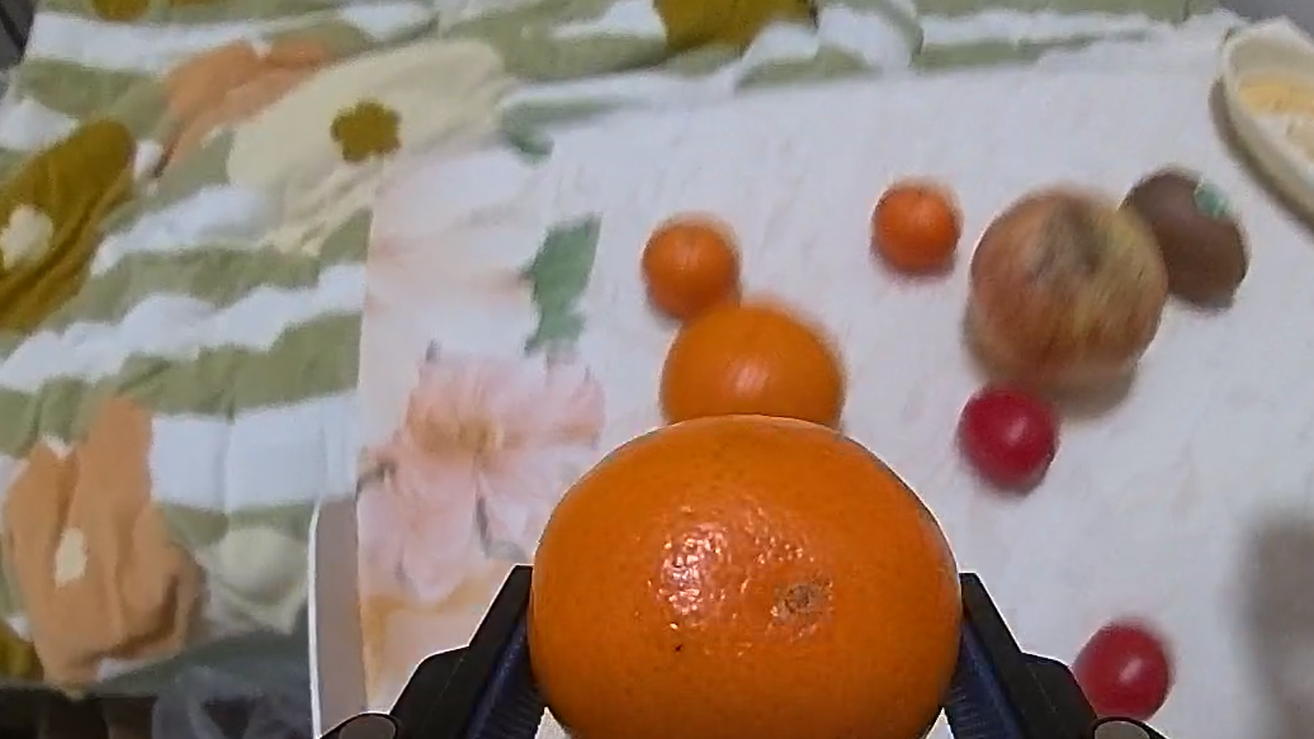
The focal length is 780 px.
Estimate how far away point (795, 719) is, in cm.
8.2
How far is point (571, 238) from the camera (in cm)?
32.2
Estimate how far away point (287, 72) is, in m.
0.666
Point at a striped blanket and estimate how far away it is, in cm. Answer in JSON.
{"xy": [116, 373], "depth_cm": 49.8}
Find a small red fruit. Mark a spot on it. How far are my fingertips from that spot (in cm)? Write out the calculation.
Where the fingertips would meet: pixel (748, 589), depth: about 13.1 cm
Small red fruit: pixel (1003, 430), depth: about 24.7 cm
Ahead = object depth - fingertip depth = 24.7 - 13.1 = 11.6 cm
Right of the fingertips: about 8.3 cm
Down from the fingertips: about -2.0 cm
Distance = sqrt(ahead^2 + right^2 + down^2) = sqrt(11.6^2 + 8.3^2 + (-2.0)^2) = 14.4 cm
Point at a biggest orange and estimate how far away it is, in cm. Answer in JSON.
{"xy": [742, 596], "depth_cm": 8.4}
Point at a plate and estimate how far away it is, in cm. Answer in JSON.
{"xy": [1271, 47], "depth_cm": 40.5}
